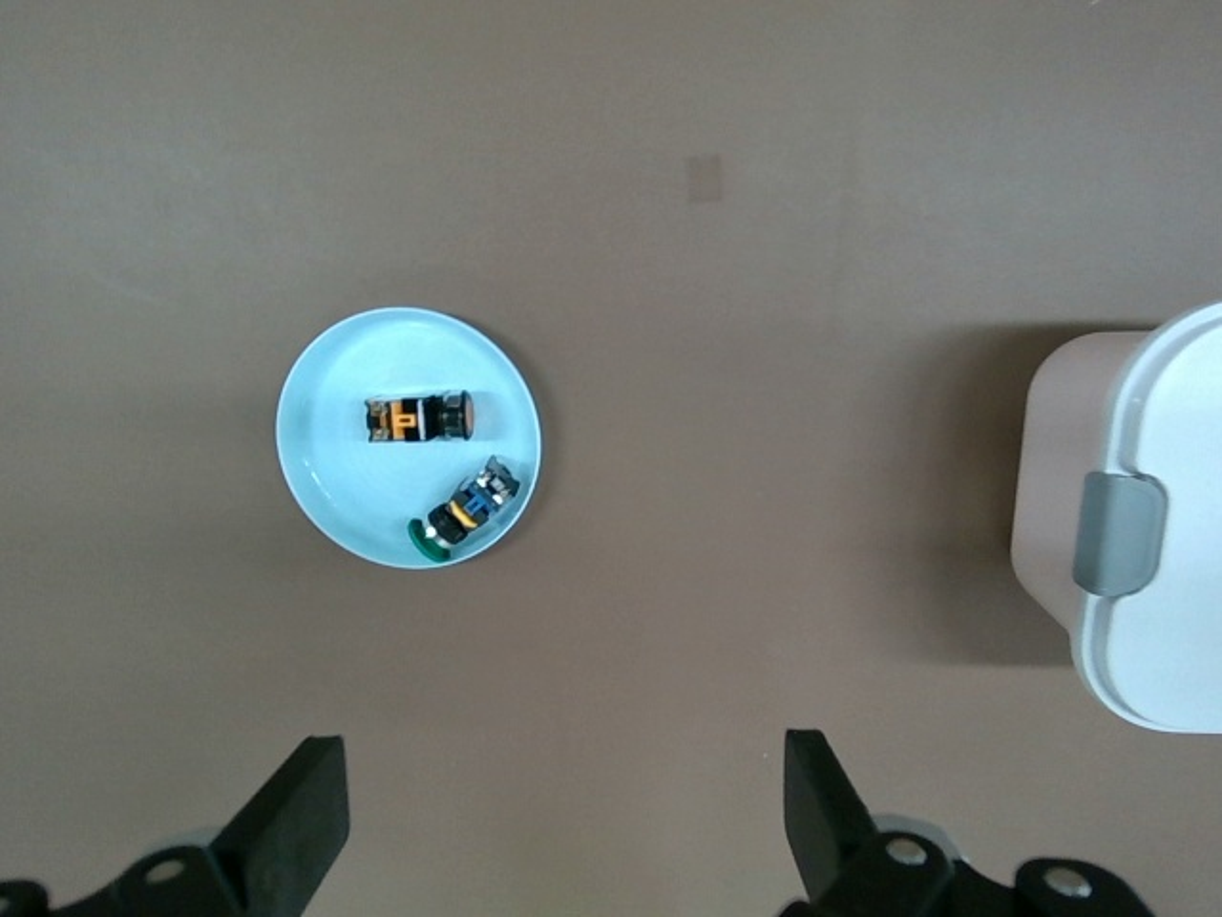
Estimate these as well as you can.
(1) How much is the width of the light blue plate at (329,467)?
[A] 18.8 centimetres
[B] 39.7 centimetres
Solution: A
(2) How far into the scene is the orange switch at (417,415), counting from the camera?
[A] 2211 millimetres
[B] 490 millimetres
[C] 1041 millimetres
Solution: B
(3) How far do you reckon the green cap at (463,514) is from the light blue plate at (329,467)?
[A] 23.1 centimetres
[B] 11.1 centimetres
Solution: B
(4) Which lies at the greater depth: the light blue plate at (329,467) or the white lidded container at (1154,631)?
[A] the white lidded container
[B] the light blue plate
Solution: B
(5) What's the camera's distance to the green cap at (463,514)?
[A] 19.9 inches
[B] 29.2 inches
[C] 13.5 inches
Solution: A
